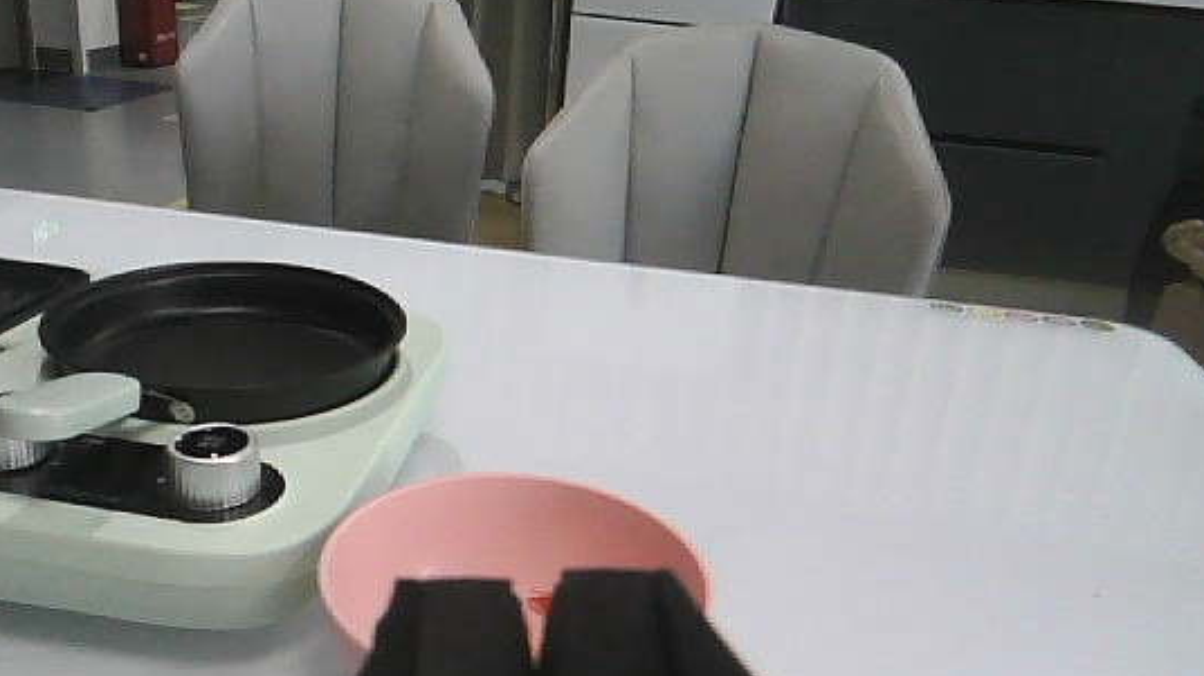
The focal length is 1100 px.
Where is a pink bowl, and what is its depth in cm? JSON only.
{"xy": [513, 558], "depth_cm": 42.7}
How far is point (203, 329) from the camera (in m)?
0.557
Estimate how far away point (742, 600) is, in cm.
46.5
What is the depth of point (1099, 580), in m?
0.504
